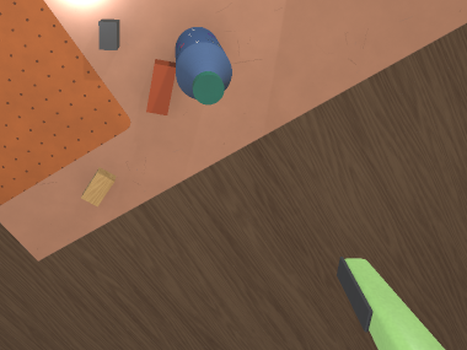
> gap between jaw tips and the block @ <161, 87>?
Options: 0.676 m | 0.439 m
0.439 m
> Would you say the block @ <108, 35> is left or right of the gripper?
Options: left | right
left
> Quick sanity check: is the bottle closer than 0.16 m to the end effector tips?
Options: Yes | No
No
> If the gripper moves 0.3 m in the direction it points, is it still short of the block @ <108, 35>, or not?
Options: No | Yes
Yes
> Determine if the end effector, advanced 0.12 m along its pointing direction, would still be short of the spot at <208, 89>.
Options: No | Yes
Yes
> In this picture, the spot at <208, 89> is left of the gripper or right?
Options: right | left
right
